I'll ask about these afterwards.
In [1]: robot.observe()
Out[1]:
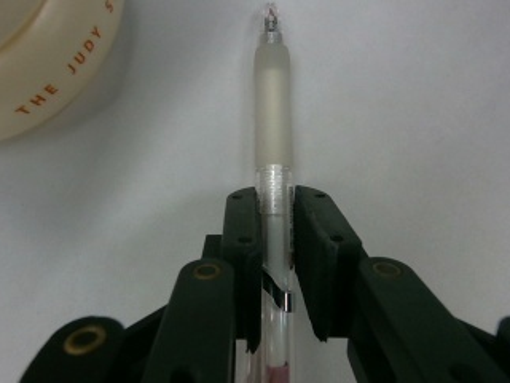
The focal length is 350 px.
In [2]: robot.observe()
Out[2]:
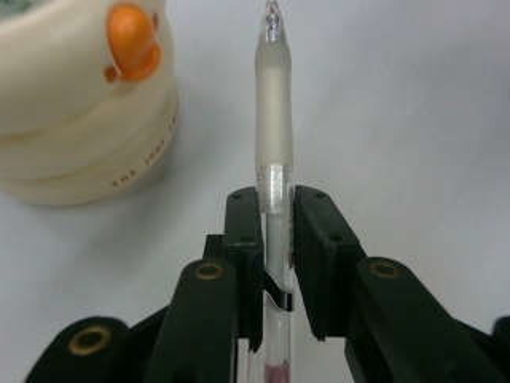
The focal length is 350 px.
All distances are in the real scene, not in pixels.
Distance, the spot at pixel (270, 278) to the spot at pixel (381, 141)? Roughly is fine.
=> roughly 0.14 metres
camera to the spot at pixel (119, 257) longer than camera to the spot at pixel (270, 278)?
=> yes
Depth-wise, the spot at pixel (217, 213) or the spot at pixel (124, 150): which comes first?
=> the spot at pixel (124, 150)
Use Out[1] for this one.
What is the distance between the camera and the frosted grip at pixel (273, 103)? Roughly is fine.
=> roughly 0.10 metres
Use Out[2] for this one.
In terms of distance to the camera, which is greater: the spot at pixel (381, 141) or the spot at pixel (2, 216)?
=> the spot at pixel (381, 141)
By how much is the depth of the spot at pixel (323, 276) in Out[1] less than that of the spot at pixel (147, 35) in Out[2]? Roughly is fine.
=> 0.02 metres
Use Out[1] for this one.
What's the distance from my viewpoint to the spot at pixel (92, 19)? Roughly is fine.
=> roughly 0.09 metres
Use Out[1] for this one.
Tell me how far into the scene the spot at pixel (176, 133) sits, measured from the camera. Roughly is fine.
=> roughly 0.11 metres
